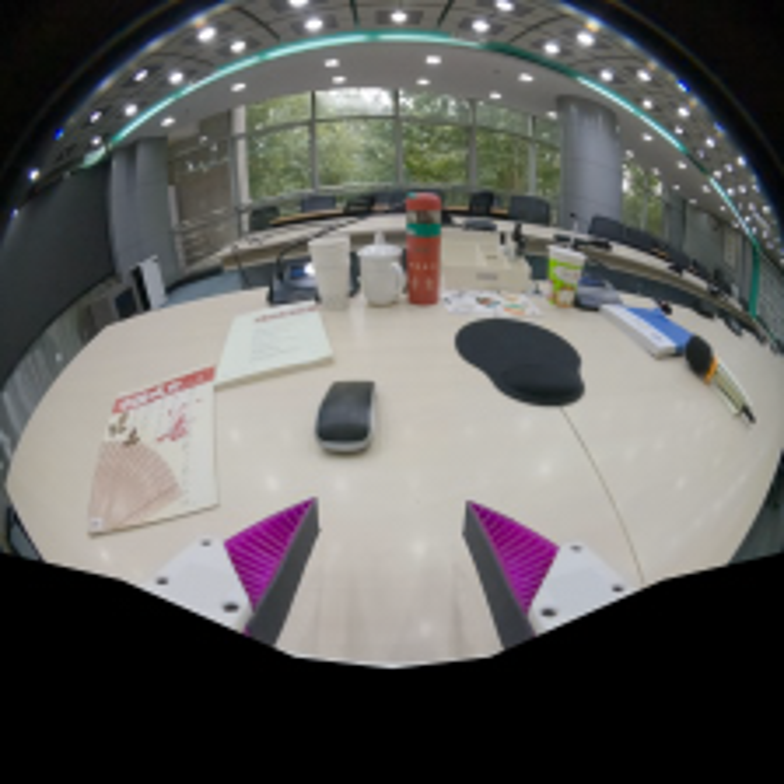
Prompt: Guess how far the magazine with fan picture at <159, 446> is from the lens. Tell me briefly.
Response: Estimated at 11.7 inches.

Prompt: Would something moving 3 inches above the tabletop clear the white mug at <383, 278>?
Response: no

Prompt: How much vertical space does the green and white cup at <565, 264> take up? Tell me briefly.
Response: It stands 5.3 inches high.

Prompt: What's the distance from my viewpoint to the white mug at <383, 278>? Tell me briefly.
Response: The white mug at <383, 278> sits about 21.7 inches away.

